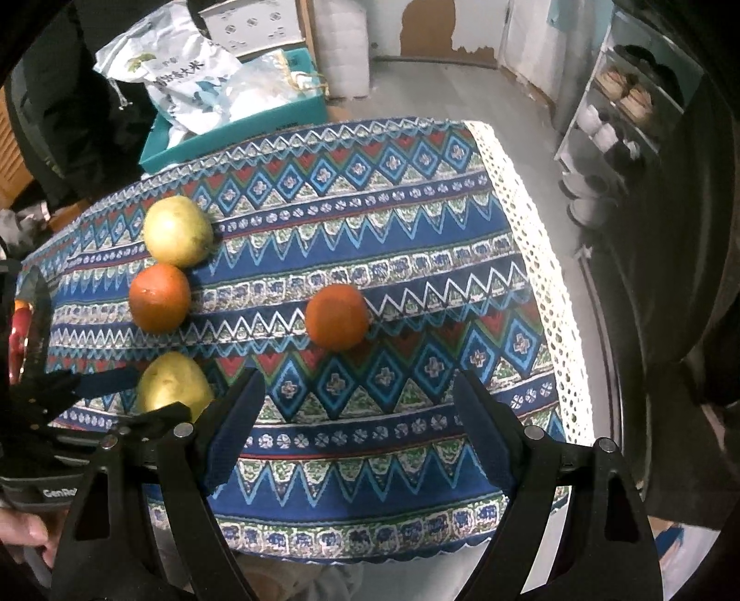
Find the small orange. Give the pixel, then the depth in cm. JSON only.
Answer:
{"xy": [336, 315], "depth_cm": 18.6}

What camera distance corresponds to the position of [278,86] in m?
0.373

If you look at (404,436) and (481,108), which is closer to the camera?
(404,436)

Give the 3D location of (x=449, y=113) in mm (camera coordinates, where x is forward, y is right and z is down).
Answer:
(892, 353, -719)

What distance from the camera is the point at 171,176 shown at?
11.06 inches

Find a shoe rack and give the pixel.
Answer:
[615,125]

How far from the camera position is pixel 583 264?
58.8 cm

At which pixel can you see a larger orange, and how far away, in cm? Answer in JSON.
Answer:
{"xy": [160, 298], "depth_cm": 19.6}

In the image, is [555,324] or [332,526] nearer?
[332,526]

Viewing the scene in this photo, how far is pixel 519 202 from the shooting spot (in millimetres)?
226

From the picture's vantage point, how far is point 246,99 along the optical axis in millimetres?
381

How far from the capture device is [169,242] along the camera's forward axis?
0.213 metres

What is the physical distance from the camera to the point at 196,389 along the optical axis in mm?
169

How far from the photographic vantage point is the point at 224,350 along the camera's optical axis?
0.224m

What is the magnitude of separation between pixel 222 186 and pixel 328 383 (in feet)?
0.796

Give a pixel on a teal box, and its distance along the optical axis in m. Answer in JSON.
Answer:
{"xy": [241, 125], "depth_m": 0.370}

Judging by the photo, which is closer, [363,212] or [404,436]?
[404,436]

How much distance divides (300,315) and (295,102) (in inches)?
13.88

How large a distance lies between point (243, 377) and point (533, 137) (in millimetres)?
1235

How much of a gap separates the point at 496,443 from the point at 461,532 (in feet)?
0.438

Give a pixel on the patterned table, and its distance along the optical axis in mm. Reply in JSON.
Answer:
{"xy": [416, 222], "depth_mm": 250}

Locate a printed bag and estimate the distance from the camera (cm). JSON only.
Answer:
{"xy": [185, 83], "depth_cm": 33.7}

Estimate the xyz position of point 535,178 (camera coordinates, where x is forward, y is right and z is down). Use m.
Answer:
(0.746, 0.585, -0.397)
